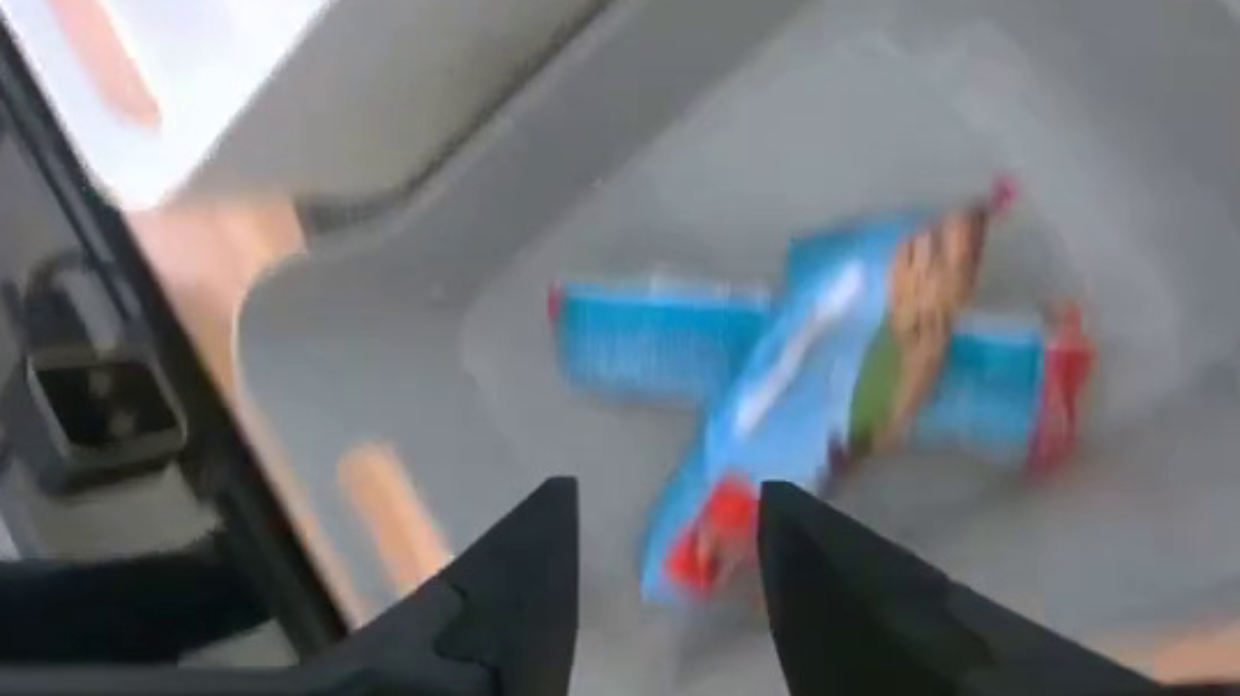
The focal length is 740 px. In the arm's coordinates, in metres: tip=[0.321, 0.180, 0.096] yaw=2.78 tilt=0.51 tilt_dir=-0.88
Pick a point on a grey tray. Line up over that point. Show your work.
Grey tray: at (395, 289)
Spot straight below the gripper: (769, 432)
Error right in the picture ≈ -0.100 m
Error up in the picture ≈ 0.030 m
Picture right, in the arm's axes = (cos(yaw), sin(yaw)) = (cos(2.78), sin(2.78)) = (-0.935, 0.354)
Picture up, in the arm's axes = (-sin(yaw), cos(yaw)) = (-0.354, -0.935)
Move = error right × picture right + error up × picture up = -0.100 × (-0.935, 0.354) + 0.030 × (-0.354, -0.935) = (0.083, -0.063) m
Goal = tip + move = (0.321, 0.180) + (0.083, -0.063) = (0.404, 0.117) m
Distance to move = √(0.083² + (-0.063)²) = 0.104 m
Lined up before moving (within 0.02 m)? 0.104 ≥ 0.02, so no
